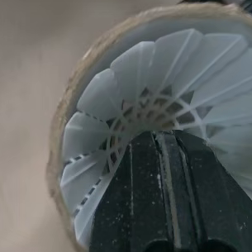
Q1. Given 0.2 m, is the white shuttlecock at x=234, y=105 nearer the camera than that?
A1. yes

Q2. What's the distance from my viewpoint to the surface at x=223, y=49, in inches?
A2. Around 3.6 in.

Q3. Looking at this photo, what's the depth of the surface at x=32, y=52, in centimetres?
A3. 19.6 cm, roughly.

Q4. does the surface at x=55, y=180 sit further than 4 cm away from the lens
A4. yes

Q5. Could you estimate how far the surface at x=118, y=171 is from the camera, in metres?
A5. Somewhere near 0.074 m.

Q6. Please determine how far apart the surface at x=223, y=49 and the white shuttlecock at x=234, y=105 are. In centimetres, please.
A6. Looks like 2.0 cm.

